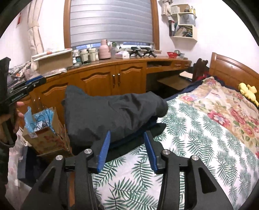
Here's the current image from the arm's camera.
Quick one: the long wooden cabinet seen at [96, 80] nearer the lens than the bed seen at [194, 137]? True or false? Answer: False
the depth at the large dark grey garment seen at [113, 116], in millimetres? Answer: 305 mm
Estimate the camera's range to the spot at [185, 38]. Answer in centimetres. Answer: 131.4 cm
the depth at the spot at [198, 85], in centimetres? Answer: 94.3 cm
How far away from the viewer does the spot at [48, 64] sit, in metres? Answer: 0.533 m
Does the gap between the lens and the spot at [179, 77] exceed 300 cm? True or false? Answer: False
